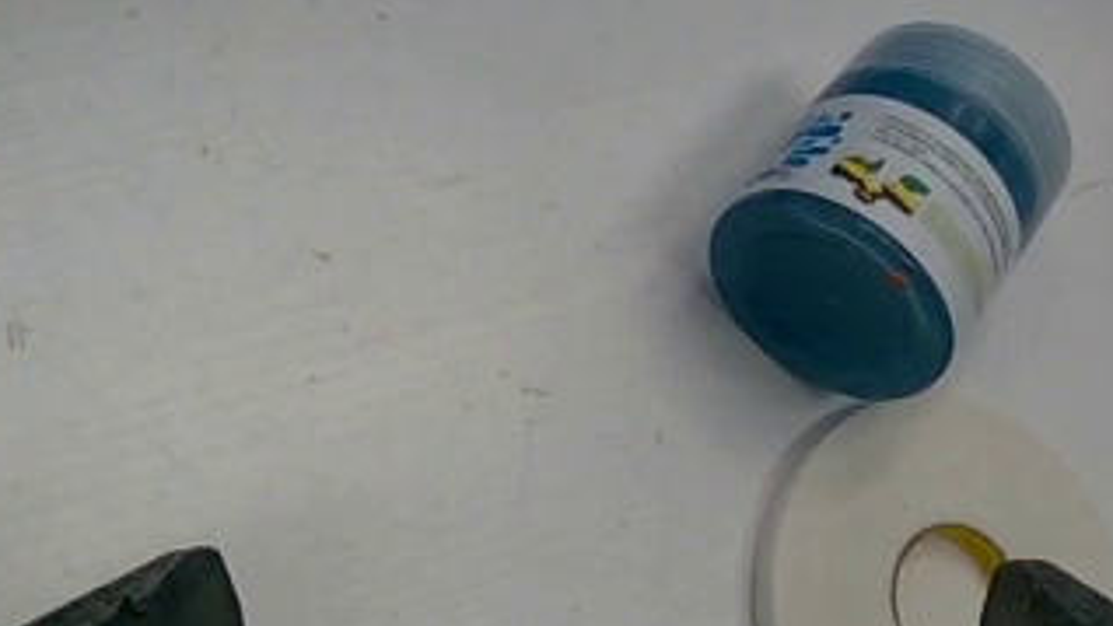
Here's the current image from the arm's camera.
Query: how big is the round blue-lidded container at (862, 257) lengthwise
In m, please.
Result: Maybe 0.092 meters.
Query: What's the straight distance from the white tape roll at (946, 470) over to the round blue-lidded container at (862, 257), in m?
Result: Around 0.080 meters, point to point.
Query: Test: the round blue-lidded container at (862, 257) width greater than 0.024 meters? Yes or no?
Result: yes
